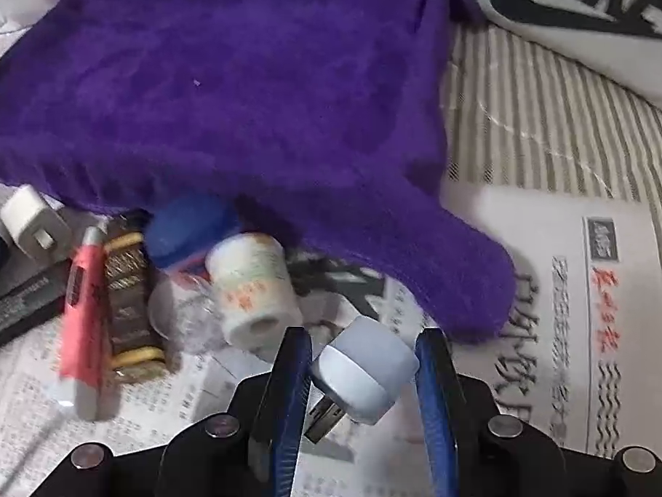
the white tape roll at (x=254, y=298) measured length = 4.1 cm.
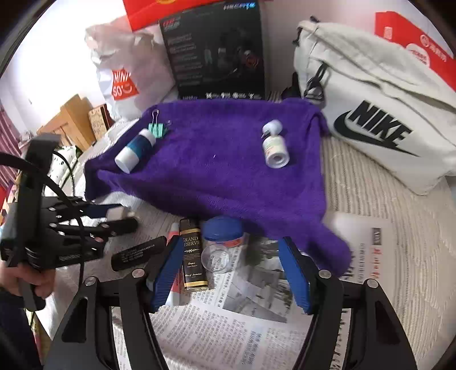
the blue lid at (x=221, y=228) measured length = 3.6 cm.
